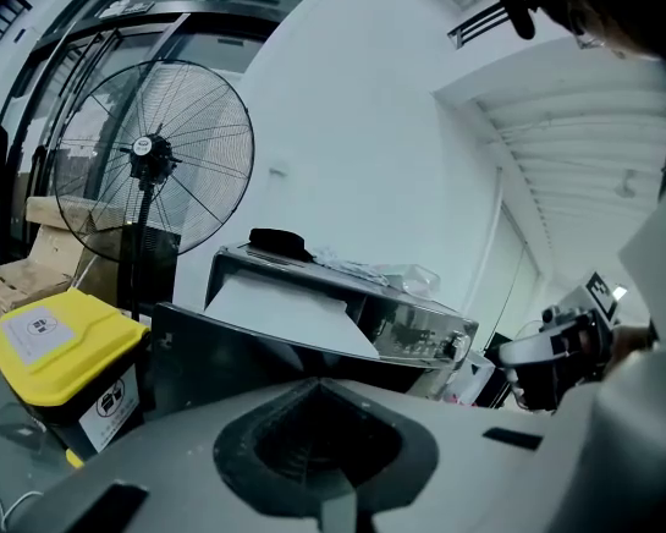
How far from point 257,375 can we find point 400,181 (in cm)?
130.1

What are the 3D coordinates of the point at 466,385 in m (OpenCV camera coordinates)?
(0.975, 0.820, 1.014)

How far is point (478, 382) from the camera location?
1083 mm

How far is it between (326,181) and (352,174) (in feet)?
0.54

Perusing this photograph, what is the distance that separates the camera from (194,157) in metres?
0.56

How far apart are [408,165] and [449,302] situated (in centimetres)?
119.9

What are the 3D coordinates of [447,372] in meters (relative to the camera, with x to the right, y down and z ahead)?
(0.284, 0.248, 0.369)

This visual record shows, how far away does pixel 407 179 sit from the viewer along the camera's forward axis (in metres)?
1.15

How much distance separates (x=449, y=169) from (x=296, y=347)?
67.71 inches

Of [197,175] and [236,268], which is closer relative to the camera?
[236,268]

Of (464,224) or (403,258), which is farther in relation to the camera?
(464,224)

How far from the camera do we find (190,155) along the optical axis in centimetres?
54.9

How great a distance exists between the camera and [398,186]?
1.14 metres

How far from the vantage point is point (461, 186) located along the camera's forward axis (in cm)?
136.2

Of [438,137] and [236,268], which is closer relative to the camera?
[236,268]

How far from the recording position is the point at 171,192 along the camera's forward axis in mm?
565

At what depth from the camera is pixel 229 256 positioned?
0.683 feet

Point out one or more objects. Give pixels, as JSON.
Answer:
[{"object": "drawer", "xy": [280, 307]}, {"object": "floor fan", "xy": [153, 155]}]
